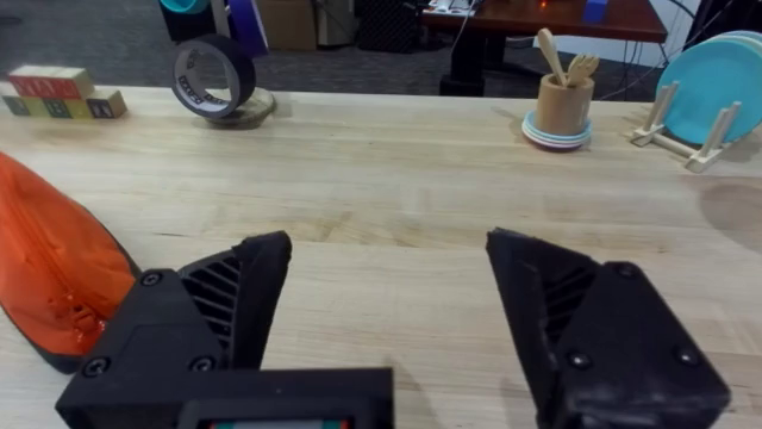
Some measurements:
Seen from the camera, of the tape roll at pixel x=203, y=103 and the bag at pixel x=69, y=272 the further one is the tape roll.
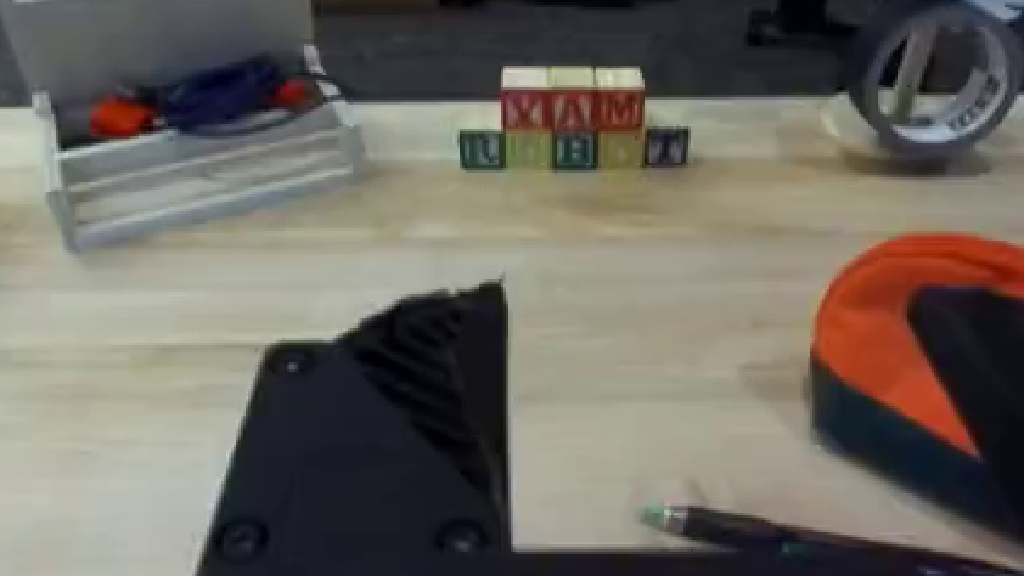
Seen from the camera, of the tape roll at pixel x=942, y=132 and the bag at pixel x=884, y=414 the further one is the tape roll.
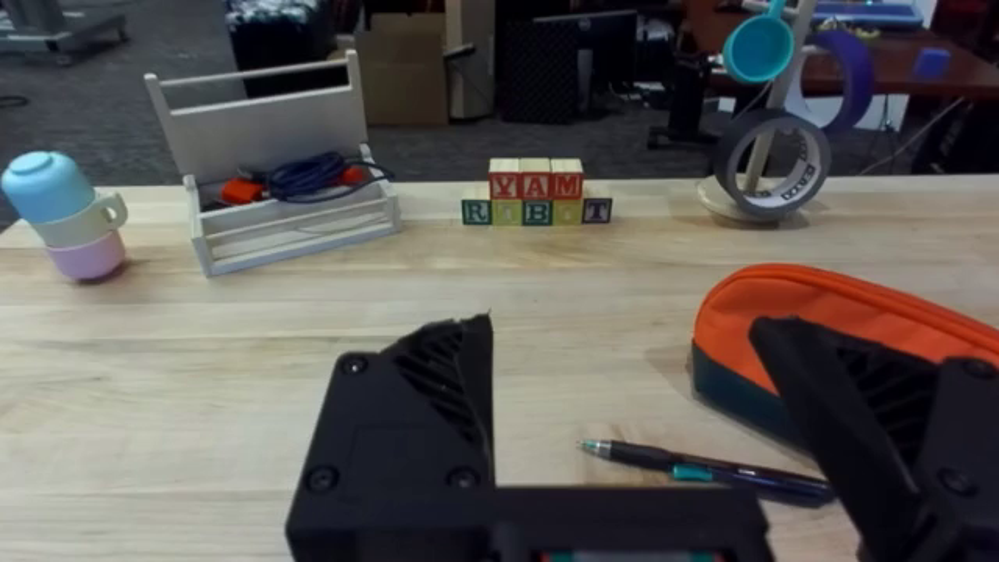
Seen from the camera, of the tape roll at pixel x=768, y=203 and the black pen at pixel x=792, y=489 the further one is the tape roll.
